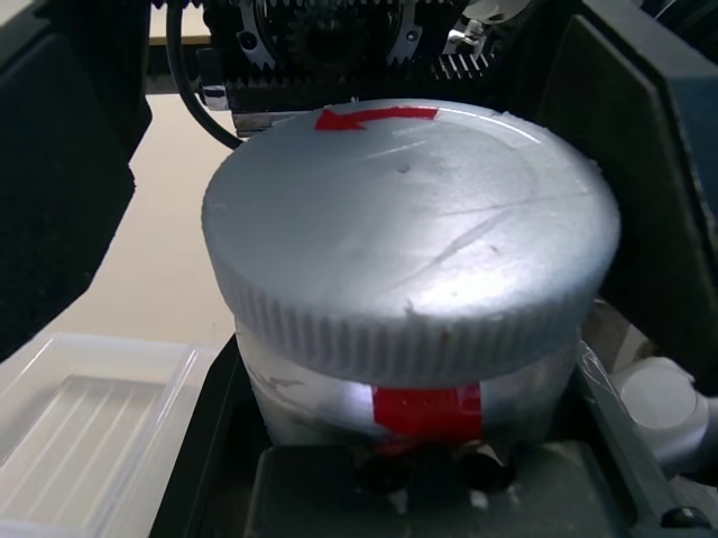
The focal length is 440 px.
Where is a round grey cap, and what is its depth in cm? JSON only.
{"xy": [415, 235], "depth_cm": 5.7}
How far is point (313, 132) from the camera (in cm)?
7.4
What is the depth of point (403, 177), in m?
0.064
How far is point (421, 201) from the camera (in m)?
0.061
